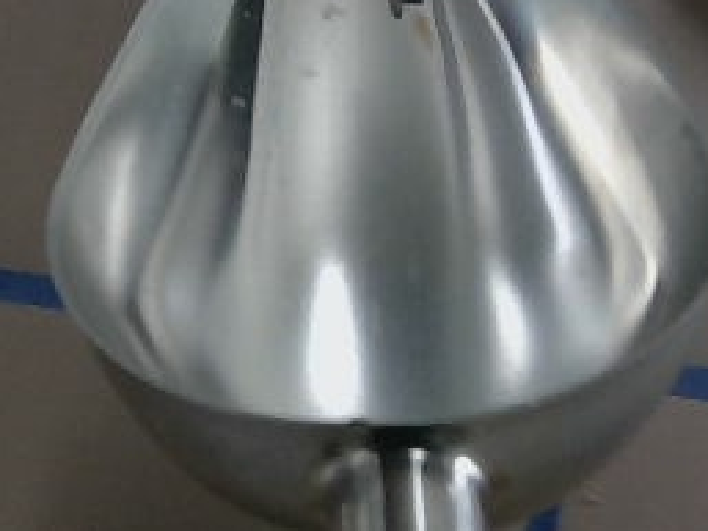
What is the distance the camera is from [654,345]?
0.225m

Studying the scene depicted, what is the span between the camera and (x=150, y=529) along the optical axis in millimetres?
349

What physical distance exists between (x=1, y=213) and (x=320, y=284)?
181mm

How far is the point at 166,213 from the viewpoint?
22.8 cm

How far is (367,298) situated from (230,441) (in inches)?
1.82

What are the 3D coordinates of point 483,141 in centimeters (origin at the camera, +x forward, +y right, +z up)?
(23.7, 2.4, 2.3)

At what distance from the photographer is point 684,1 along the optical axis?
1.338 feet

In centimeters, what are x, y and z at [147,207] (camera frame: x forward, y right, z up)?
(22.7, -3.7, 1.0)

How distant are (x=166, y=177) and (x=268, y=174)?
0.019 metres

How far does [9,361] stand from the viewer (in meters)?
0.362

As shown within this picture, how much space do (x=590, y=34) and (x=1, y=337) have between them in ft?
0.644

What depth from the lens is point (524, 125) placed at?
0.783ft

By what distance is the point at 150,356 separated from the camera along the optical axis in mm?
217

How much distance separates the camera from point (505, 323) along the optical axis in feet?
0.738

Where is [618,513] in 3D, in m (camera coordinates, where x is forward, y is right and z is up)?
(0.355, 0.071, -0.066)

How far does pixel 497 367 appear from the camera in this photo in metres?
0.222
